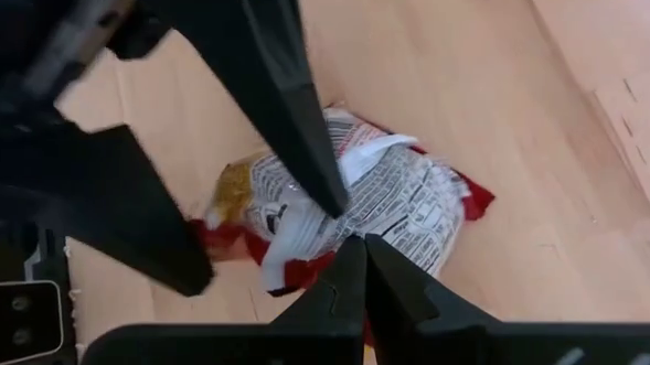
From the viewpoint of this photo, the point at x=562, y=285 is seven inches away.
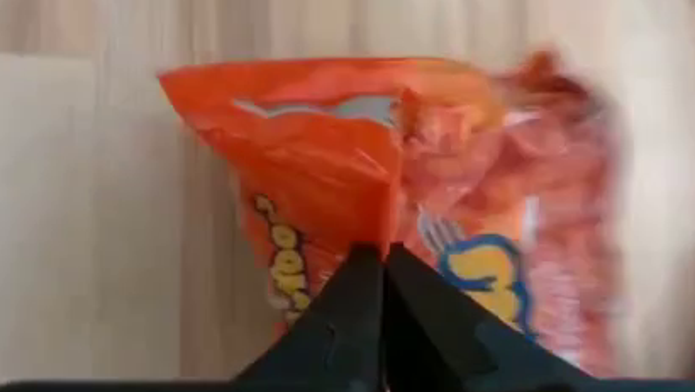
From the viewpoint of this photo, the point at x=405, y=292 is three inches away.
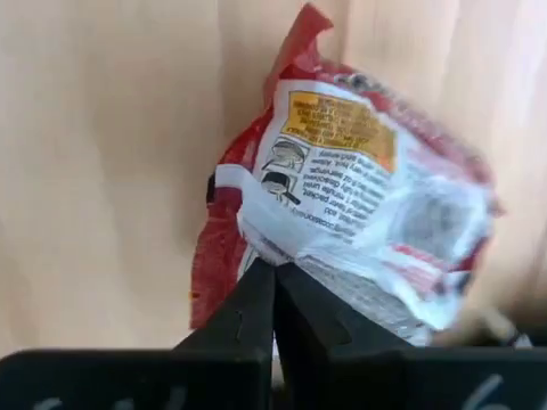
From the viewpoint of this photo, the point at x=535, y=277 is nine inches away.
